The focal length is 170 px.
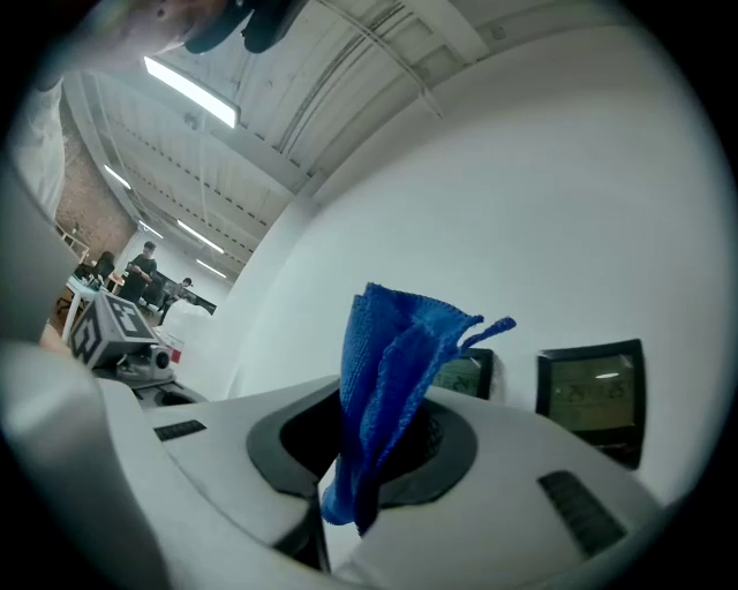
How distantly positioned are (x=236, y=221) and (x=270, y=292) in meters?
1.941

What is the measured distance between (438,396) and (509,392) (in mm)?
89

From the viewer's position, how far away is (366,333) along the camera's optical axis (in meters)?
0.079

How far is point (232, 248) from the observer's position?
9.430 ft

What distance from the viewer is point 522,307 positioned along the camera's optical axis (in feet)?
0.429

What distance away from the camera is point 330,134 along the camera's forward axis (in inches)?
52.86

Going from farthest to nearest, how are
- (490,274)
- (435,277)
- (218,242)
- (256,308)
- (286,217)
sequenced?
(218,242) → (286,217) → (256,308) → (435,277) → (490,274)

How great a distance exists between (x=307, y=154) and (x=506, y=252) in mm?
2171

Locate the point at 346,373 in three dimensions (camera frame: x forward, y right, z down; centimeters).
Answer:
(7.6, -1.0, 3.8)

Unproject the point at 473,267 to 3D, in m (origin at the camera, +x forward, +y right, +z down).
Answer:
(0.192, 0.127, -0.029)

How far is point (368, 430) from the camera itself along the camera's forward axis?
6.6 centimetres

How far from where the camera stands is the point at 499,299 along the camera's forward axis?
0.497ft

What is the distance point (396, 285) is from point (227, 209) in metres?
3.181

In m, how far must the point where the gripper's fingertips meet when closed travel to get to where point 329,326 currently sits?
0.280

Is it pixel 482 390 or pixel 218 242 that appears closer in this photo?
pixel 482 390

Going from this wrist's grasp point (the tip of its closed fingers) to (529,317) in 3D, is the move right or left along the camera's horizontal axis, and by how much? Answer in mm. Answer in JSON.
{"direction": "right", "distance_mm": 151}

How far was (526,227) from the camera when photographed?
15.7 cm

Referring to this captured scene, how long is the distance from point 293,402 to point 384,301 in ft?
0.206

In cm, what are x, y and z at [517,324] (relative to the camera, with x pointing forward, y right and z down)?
(12.9, 13.5, 3.0)

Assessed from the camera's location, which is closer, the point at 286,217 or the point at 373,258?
the point at 373,258

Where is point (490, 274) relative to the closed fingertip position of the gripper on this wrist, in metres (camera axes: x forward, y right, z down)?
(0.064, 0.143, -0.072)

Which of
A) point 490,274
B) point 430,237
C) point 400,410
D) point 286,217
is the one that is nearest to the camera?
point 400,410

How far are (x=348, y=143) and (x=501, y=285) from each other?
1.932 meters

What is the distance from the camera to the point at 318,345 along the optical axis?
1.204ft

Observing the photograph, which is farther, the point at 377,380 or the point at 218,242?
the point at 218,242

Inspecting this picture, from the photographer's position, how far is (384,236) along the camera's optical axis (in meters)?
0.393

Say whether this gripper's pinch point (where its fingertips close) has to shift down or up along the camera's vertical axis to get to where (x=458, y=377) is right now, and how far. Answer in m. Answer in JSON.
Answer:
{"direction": "down", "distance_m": 0.023}
